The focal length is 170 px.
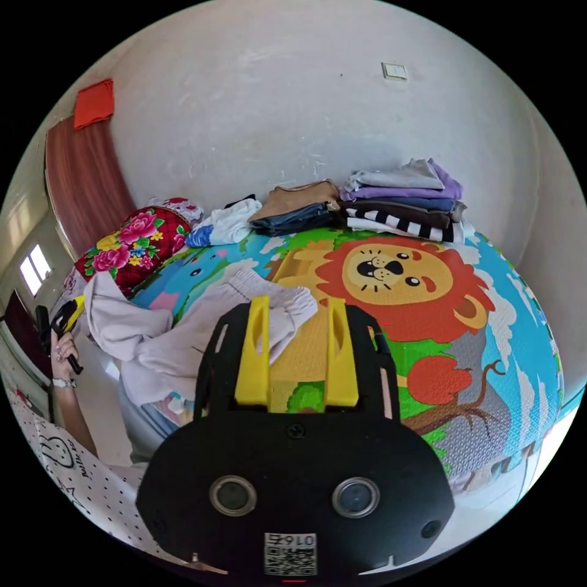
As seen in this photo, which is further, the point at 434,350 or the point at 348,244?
the point at 348,244

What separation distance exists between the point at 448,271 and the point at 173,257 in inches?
38.20

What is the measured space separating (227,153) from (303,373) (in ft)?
3.167

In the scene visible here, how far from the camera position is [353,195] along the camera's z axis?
41.0cm

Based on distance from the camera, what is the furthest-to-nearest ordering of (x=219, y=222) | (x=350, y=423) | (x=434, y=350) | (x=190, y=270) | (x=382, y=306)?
(x=219, y=222) > (x=190, y=270) > (x=382, y=306) > (x=434, y=350) > (x=350, y=423)

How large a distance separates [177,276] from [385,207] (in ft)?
2.232

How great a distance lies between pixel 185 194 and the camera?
0.808 metres

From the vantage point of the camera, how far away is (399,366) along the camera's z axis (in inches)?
6.84

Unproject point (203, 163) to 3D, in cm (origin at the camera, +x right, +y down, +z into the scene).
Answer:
(-49.1, -71.1, 66.9)

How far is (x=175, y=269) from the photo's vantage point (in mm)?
557

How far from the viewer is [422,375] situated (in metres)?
0.155

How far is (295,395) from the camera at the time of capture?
0.183 meters

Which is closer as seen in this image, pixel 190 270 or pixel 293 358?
pixel 293 358

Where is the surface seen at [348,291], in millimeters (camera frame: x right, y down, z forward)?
(89, -10, 285)

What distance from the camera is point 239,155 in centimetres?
62.6

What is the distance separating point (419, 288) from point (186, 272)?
2.103 feet

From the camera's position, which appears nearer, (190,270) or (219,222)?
(190,270)

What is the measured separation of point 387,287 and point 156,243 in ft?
2.983

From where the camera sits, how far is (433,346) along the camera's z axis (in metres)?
0.175

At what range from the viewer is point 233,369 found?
0.223 ft

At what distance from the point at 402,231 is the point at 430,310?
25.9cm

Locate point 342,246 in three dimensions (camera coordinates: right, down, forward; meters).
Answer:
(0.116, -0.129, 0.409)

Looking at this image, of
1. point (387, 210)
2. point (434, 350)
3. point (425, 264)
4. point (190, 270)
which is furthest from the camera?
point (190, 270)
